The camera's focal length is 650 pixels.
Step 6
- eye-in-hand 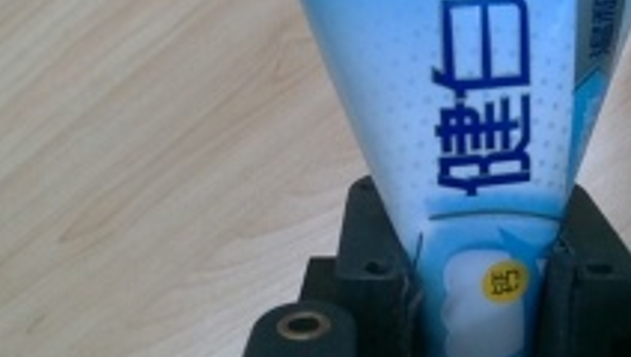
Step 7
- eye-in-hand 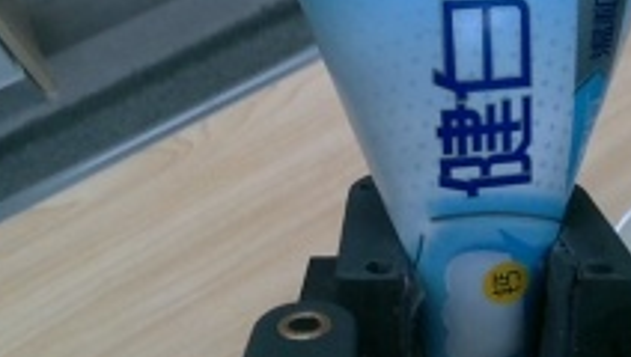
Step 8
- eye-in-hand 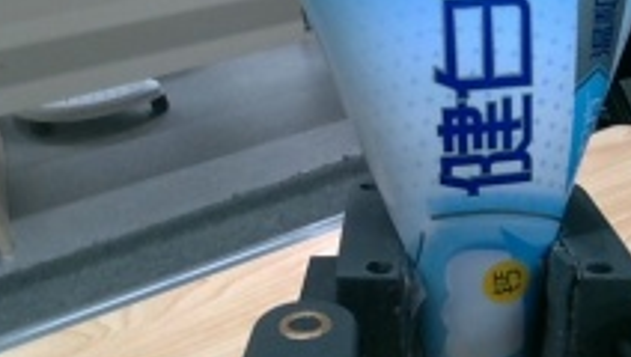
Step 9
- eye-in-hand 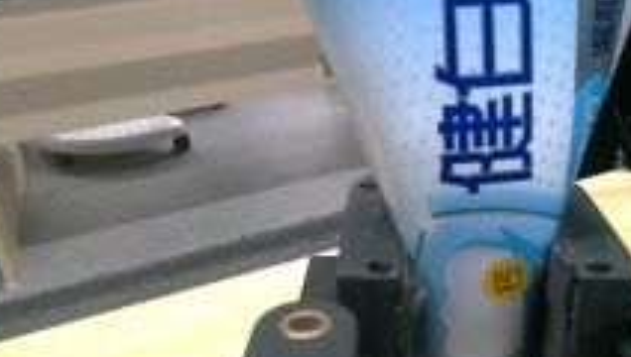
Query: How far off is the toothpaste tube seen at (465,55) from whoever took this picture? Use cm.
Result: 7.5 cm
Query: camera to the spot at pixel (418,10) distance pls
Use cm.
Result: 7.4 cm
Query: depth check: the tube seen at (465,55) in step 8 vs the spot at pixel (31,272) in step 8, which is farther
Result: the spot at pixel (31,272) in step 8
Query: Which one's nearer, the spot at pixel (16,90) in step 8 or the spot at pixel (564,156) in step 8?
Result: the spot at pixel (564,156) in step 8
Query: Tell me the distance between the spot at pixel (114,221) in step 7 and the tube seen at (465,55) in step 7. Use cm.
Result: 39.0 cm
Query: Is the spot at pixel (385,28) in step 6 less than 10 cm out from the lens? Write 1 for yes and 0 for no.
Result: 1
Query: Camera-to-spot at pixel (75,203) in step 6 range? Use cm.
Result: 32.1 cm
